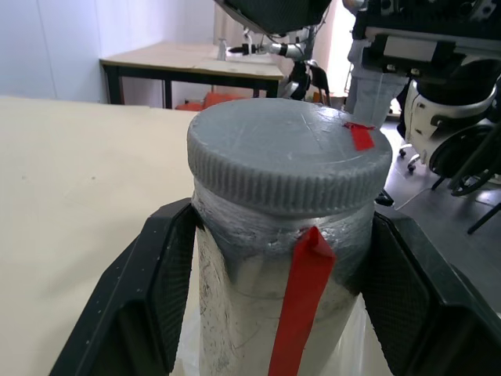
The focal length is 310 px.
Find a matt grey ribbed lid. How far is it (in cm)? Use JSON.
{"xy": [272, 156], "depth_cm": 6.8}
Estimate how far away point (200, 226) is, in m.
0.084
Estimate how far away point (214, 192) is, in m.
0.070
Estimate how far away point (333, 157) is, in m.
0.069
